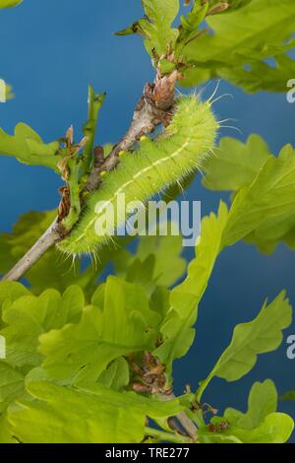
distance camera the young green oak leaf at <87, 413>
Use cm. 27.6
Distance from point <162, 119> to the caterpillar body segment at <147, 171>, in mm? 23
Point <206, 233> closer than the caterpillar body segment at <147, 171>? Yes.
